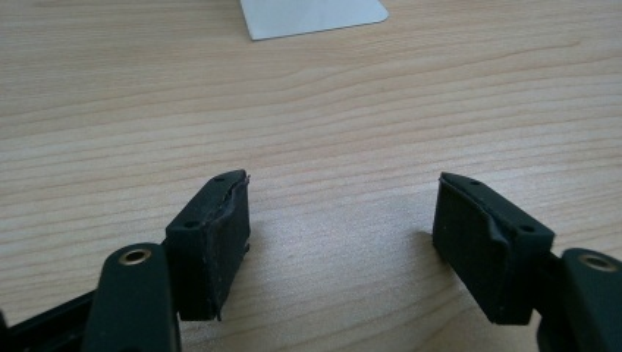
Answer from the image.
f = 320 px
### I'd like to know which is nearer the camera: the stand near (x=311, y=16) or the point at (x=345, y=219).
The point at (x=345, y=219).

### What's the straight distance from the stand near (x=311, y=16) over to the point at (x=189, y=217), in cm?
Approx. 15.9 centimeters.

### I'd like the distance from the camera to the point at (x=298, y=170). I need it in cm.
Approx. 12.3 centimeters.

### For the point at (x=597, y=194) and the point at (x=189, y=217), which is farther from the camera?
The point at (x=597, y=194).

### Tell me the distance from the viewpoint to the point at (x=429, y=101). I need it in cm.
Approx. 14.5 centimeters.

